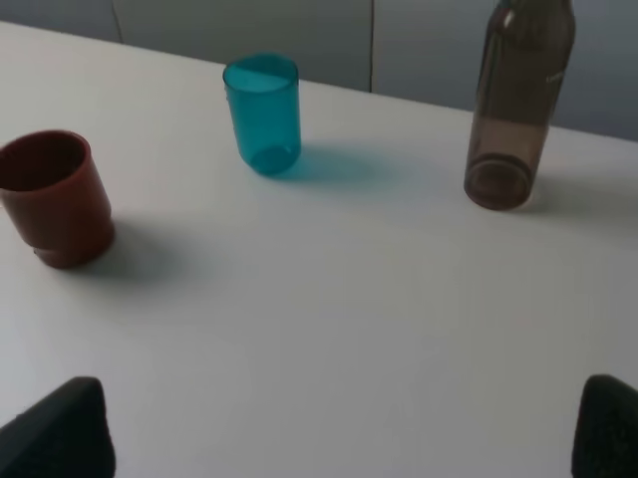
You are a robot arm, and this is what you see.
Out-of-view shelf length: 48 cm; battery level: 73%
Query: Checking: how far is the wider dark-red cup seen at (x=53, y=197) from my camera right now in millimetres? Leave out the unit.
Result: 403
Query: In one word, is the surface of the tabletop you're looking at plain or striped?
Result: Plain
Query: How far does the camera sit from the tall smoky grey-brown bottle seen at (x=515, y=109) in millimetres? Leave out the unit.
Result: 422
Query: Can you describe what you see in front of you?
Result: A white table holds a dark-red cup, a translucent teal cup and a smoky brown bottle, with dark gripper fingers at the lower corners and a grey surface behind.
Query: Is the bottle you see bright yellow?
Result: No, it's smoky brown.
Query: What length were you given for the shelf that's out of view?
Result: 48 cm
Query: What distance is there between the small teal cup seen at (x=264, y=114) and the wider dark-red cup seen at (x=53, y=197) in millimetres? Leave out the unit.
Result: 168
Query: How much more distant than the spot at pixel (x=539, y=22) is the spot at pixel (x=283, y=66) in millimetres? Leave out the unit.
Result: 123
